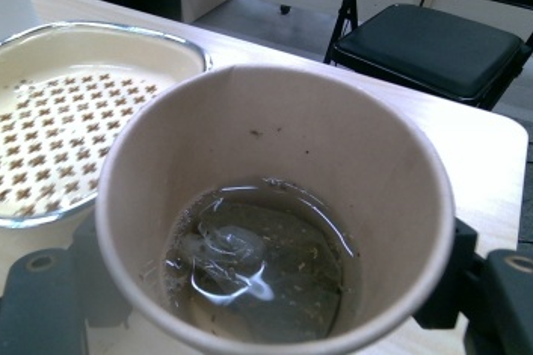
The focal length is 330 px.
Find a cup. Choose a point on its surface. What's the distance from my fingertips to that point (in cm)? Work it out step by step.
Where the fingertips would meet: pixel (253, 192), depth ≈ 11.2 cm
Cup: pixel (252, 121), depth ≈ 10.7 cm
Forward = object depth - fingertip depth = 10.7 - 11.2 = -0.5 cm
Right of the fingertips ≈ -0.1 cm
Down from the fingertips ≈ -2.3 cm
Distance = sqrt(forward^2 + right^2 + down^2) = sqrt((-0.5)^2 + (-0.1)^2 + (-2.3)^2) = 2.4 cm
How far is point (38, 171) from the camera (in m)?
0.162
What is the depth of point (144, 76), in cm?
21.3
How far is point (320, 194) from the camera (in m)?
0.119
